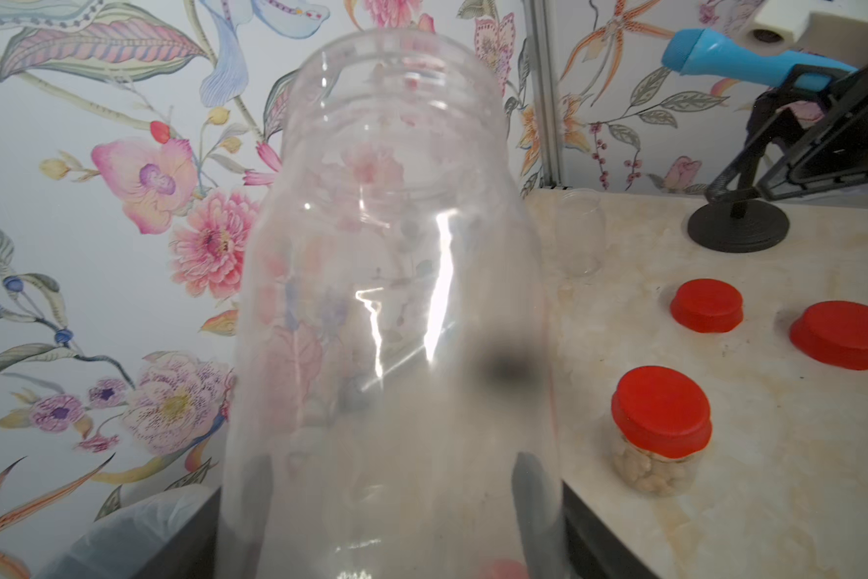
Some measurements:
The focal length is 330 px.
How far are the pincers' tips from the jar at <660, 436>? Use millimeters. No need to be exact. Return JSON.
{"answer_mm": 295}

